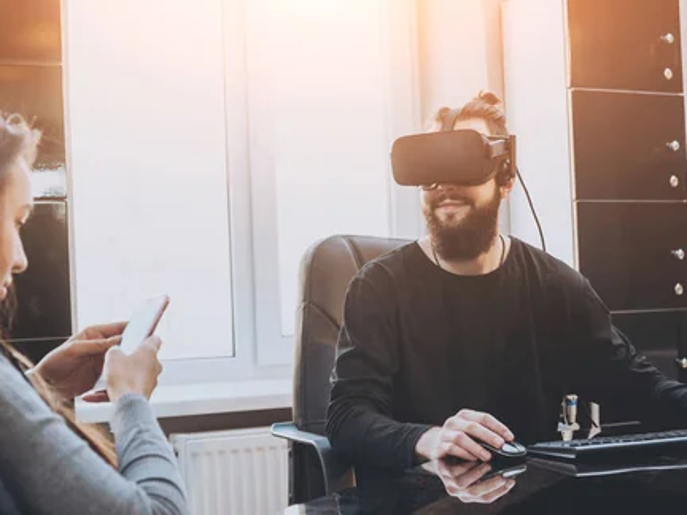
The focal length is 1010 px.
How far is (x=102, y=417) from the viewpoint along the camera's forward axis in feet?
9.03

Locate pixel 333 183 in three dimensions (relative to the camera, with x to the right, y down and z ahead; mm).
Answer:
(-34, -245, 3346)

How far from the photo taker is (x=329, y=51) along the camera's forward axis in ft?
11.0

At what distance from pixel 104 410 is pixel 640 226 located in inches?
63.5

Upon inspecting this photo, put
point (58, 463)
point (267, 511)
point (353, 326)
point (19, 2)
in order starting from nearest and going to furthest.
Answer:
point (58, 463)
point (353, 326)
point (19, 2)
point (267, 511)

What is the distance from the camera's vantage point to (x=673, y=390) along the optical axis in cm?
176

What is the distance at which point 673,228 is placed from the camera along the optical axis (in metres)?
2.99

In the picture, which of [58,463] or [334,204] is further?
[334,204]

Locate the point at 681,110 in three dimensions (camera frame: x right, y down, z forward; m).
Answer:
(1.02, -0.44, 3.04)

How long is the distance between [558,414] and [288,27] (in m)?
1.76

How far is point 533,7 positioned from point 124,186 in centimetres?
135

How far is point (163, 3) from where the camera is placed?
3.14 m

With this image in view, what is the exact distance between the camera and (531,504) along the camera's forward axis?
104 cm

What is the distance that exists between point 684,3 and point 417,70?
1049 mm

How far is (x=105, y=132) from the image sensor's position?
306 centimetres

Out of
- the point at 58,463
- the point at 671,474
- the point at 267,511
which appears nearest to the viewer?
the point at 58,463

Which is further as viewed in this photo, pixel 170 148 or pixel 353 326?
pixel 170 148

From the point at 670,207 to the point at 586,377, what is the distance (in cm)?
116

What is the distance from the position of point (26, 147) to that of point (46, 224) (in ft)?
5.25

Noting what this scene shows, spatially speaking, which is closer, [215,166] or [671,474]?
[671,474]

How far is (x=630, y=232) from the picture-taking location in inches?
116

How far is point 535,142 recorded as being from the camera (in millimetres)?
3055

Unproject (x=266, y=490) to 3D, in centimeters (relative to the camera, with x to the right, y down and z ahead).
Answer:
(-22, 67, 292)
